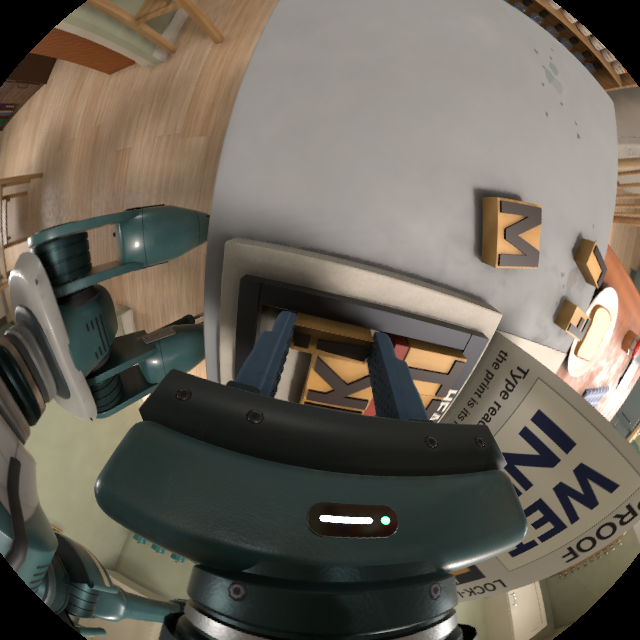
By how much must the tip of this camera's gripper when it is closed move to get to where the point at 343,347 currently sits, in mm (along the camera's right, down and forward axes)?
(6, 7, -9)

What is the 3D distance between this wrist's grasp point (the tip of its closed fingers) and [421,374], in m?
0.069

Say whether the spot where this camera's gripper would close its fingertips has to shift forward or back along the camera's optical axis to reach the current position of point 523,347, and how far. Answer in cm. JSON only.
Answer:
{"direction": "forward", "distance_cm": 3.5}

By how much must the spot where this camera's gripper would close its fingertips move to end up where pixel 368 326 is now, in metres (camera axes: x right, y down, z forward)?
(0.024, -0.006, 0.002)

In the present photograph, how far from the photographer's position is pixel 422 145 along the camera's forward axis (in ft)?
0.416

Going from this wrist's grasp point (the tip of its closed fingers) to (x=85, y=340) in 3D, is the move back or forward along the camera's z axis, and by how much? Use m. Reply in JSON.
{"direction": "forward", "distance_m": 0.077}

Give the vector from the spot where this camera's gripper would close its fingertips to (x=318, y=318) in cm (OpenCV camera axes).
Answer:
(-0.9, -1.1, 0.3)

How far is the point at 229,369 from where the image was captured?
19.1 centimetres

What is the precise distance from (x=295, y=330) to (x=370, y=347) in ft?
0.155

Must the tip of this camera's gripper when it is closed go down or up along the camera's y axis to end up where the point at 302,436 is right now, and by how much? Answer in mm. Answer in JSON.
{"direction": "down", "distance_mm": 19}

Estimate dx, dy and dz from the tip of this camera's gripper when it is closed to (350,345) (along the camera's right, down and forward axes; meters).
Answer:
(0.010, 0.005, -0.010)

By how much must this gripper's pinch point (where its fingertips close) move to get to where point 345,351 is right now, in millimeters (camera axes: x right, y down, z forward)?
(7, 9, -8)

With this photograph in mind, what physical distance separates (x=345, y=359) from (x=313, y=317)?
3.4 cm

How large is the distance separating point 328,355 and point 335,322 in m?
0.022

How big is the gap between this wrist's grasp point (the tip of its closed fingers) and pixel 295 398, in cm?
8.1

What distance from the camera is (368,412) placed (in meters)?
0.178

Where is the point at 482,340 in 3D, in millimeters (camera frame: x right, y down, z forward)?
(125, 16, 153)

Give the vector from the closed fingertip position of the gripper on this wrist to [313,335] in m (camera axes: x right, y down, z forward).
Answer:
(-0.012, -0.001, -0.009)

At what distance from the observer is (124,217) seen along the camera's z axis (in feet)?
0.867

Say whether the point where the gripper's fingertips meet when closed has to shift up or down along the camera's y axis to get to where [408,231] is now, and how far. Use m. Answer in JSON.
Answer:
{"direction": "up", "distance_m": 0.074}
